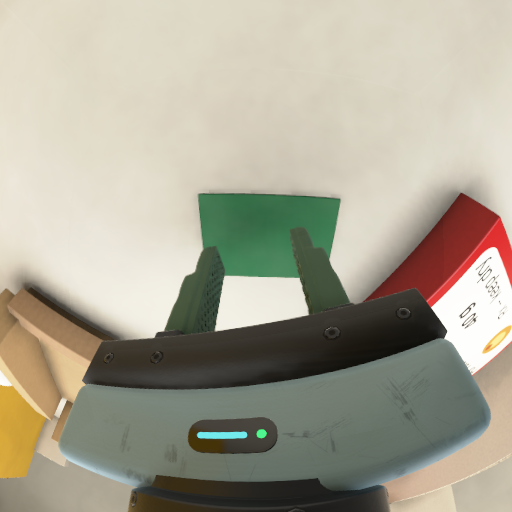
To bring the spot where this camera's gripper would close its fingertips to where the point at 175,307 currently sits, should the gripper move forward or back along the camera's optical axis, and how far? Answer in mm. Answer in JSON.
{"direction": "back", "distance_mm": 50}

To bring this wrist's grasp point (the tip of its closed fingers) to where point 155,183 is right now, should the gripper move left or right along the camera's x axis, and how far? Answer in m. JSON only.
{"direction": "left", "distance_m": 0.072}

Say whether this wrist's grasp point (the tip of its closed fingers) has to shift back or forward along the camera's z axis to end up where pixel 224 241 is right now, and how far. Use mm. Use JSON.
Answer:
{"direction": "forward", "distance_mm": 25}

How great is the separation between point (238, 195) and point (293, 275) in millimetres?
79

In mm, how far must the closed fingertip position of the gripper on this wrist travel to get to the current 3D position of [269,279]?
52

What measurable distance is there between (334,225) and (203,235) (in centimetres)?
9.7

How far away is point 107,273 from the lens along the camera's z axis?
201 millimetres

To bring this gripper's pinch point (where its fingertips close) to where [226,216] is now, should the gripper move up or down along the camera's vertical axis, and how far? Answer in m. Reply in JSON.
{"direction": "up", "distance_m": 0.024}

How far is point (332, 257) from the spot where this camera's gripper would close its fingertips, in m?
0.07

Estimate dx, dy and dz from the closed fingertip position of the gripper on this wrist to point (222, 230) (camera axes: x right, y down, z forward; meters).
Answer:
(-0.024, -0.015, 0.020)

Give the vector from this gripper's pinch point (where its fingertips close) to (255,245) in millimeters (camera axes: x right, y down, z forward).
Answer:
(0, -4, 26)

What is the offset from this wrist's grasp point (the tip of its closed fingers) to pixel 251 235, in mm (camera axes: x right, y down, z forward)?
(-3, -12, 22)

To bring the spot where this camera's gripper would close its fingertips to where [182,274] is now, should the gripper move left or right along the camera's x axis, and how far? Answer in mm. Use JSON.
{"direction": "left", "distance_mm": 63}

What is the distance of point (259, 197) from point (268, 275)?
0.217ft

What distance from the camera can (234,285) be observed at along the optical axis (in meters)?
0.20

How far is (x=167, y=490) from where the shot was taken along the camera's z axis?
1.05 inches

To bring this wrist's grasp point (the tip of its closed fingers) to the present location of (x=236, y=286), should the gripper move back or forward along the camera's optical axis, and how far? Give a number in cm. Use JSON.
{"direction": "forward", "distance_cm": 5.1}

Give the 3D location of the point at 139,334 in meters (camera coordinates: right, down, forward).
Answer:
(-0.138, 0.093, 0.249)

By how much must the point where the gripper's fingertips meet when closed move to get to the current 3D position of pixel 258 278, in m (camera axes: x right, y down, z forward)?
(0.002, 0.022, 0.045)

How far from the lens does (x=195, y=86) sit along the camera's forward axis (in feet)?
0.39
